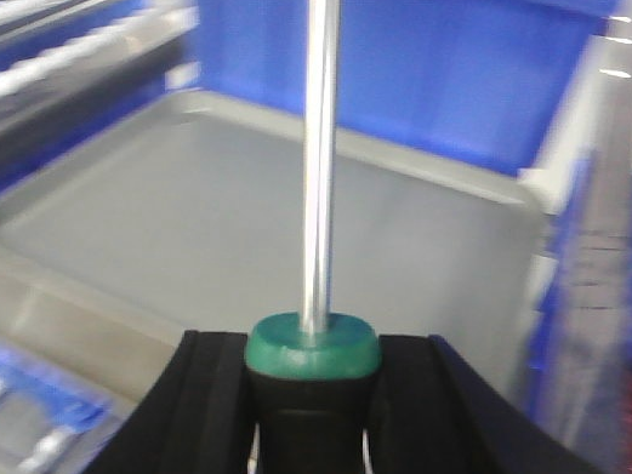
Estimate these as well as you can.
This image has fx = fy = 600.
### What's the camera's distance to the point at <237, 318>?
36.3 cm.

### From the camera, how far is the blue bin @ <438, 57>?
43.6 cm.

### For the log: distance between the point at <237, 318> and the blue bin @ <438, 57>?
23.6 cm.

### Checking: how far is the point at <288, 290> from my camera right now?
38.4 cm.

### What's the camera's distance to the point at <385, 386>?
10.0 cm.

